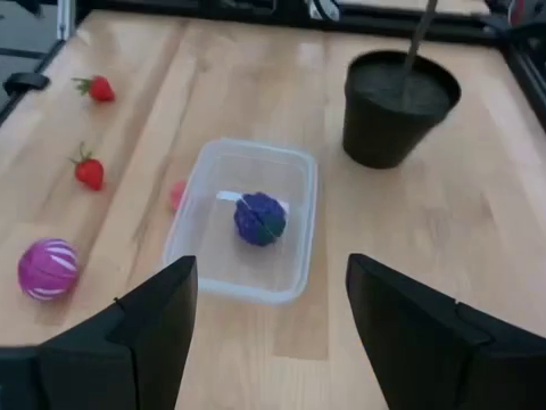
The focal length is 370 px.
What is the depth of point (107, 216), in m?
0.39
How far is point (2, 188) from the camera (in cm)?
41.2
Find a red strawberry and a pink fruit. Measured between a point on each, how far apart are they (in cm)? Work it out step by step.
Red strawberry: at (93, 85), depth ≈ 48.9 cm
Pink fruit: at (48, 261), depth ≈ 31.0 cm
Offset in the image plane ≈ 21.0 cm
Depth offset = 48.9 - 31.0 = 17.9 cm
Total distance = sqrt(offset in the image plane^2 + depth offset^2) = sqrt(21.0^2 + 17.9^2) = 27.6 cm
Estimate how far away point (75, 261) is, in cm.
32.9
